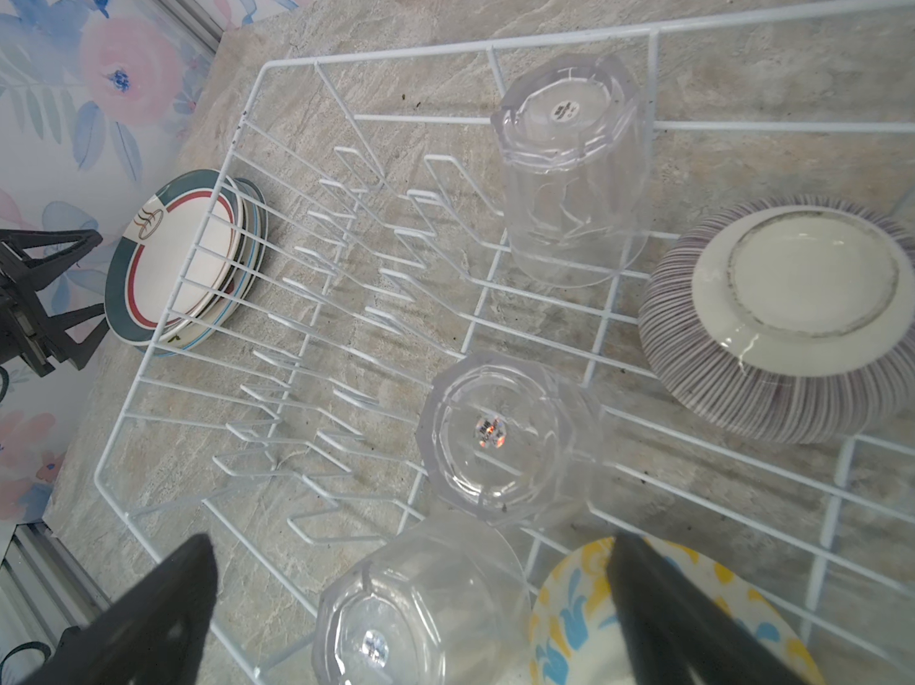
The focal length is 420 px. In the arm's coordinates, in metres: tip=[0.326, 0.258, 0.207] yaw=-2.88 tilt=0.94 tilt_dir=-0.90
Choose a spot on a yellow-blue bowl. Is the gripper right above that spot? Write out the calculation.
Yellow-blue bowl: at (576, 624)
Where the gripper would land: (512, 529)
Error right in the picture ≈ 0.012 m
Error up in the picture ≈ -0.039 m
Picture right, in the arm's axes = (cos(yaw), sin(yaw)) = (cos(-2.88), sin(-2.88)) = (-0.966, -0.259)
Picture up, in the arm's axes = (-sin(yaw), cos(yaw)) = (0.259, -0.966)
Move = error right × picture right + error up × picture up = 0.012 × (-0.966, -0.259) + (-0.039) × (0.259, -0.966) = (-0.022, 0.035) m
Goal = tip + move = (0.326, 0.258) + (-0.022, 0.035) = (0.304, 0.293) m
Length of the move = √((-0.022)² + 0.035²) = 0.041 m
Lined up (within 0.02 m)? 0.041 ≥ 0.02, so no
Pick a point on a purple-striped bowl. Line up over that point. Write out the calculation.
Purple-striped bowl: at (796, 321)
Where the gripper would land: (512, 529)
Error right in the picture ≈ 0.110 m
Error up in the picture ≈ 0.068 m
Picture right, in the arm's axes = (cos(yaw), sin(yaw)) = (cos(-2.88), sin(-2.88)) = (-0.966, -0.259)
Picture up, in the arm's axes = (-sin(yaw), cos(yaw)) = (0.259, -0.966)
Move = error right × picture right + error up × picture up = 0.110 × (-0.966, -0.259) + 0.068 × (0.259, -0.966) = (-0.089, -0.094) m
Goal = tip + move = (0.326, 0.258) + (-0.089, -0.094) = (0.237, 0.164) m
Length of the move = √((-0.089)² + (-0.094)²) = 0.129 m
Lined up before moving (within 0.02 m)? 0.129 ≥ 0.02, so no
